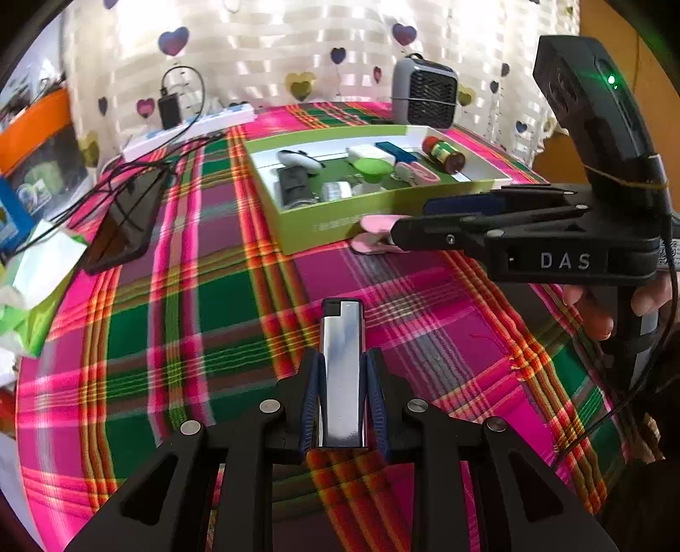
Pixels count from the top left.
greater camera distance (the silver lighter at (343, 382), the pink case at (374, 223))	the pink case
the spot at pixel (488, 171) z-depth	0.237 meters
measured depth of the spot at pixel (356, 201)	0.158 meters
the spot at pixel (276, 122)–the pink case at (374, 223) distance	0.341 meters
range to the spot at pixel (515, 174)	0.314 meters
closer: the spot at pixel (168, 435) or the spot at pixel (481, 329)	the spot at pixel (168, 435)
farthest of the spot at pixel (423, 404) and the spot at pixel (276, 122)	the spot at pixel (276, 122)
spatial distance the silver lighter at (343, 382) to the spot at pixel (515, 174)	0.406 meters
